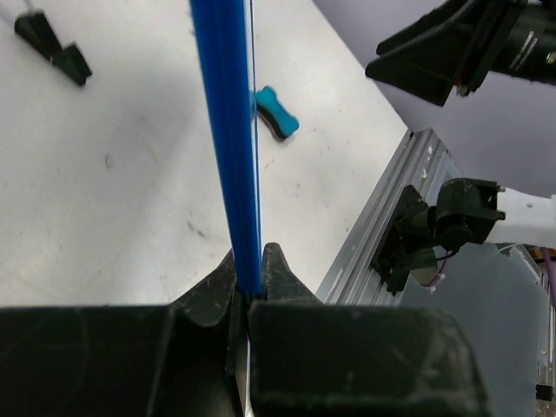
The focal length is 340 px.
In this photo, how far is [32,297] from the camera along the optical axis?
26.8cm

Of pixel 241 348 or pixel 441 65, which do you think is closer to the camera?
pixel 241 348

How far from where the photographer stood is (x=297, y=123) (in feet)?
1.55

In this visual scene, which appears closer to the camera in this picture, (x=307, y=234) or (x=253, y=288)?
(x=253, y=288)

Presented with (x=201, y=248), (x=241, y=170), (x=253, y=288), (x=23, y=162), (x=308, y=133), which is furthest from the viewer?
(x=308, y=133)

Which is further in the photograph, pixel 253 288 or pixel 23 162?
pixel 23 162

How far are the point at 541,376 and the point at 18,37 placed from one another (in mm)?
1034

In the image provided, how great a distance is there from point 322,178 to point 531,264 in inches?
27.56

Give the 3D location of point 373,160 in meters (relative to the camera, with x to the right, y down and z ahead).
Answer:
(0.174, -0.088, 0.585)

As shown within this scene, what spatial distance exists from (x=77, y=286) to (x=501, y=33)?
40.5 centimetres

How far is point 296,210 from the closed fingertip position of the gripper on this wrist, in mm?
307

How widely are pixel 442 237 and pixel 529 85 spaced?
35.3 centimetres

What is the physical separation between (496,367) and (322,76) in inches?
24.17

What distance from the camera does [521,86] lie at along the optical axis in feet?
1.96

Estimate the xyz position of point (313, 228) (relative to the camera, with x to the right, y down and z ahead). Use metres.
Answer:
(0.056, 0.023, 0.461)

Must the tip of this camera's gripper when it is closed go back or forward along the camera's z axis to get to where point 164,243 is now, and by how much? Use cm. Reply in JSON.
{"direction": "forward", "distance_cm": 19.1}

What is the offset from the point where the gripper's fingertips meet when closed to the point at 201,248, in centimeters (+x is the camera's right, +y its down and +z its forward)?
(-6.9, 2.2, 21.2)

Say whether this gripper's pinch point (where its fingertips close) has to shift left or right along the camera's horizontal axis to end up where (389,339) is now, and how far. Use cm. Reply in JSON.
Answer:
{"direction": "right", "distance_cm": 1.7}

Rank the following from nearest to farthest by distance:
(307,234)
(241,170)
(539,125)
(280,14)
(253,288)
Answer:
(241,170), (253,288), (307,234), (280,14), (539,125)

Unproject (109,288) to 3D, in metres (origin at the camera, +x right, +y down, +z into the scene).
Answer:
(-0.144, 0.068, 0.301)

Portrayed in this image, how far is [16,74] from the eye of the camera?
0.31 m

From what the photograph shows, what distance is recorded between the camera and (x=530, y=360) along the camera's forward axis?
0.70m

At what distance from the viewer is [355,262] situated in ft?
1.61

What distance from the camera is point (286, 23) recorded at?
554mm

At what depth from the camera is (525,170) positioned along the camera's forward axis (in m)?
0.69

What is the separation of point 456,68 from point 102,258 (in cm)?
35.7

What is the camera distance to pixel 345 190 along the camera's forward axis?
0.52 meters
